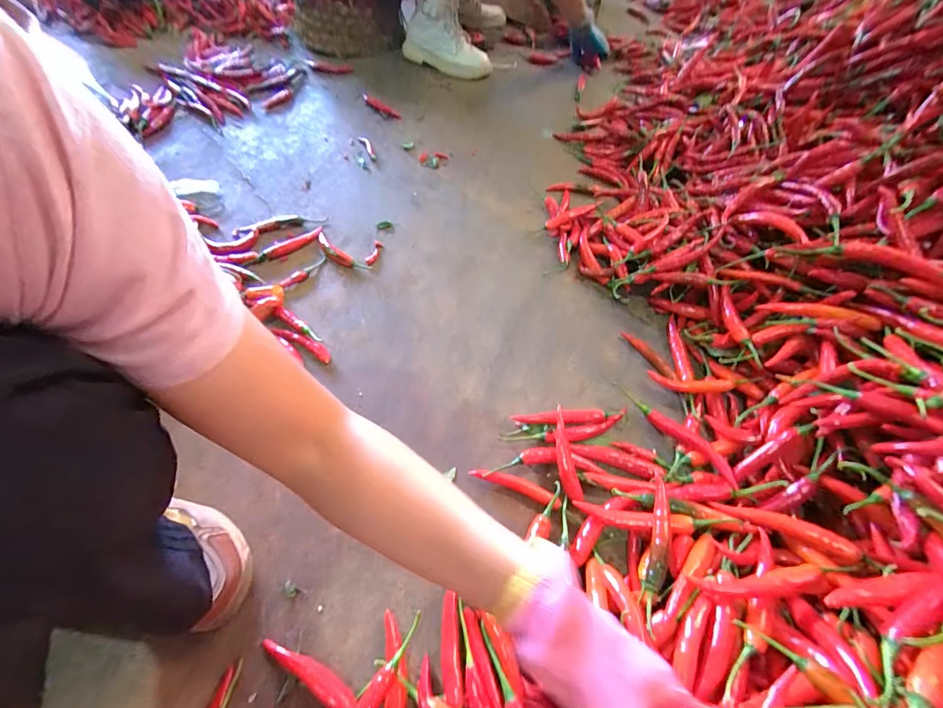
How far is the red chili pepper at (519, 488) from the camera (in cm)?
48.7
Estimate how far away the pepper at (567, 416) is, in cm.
53.0
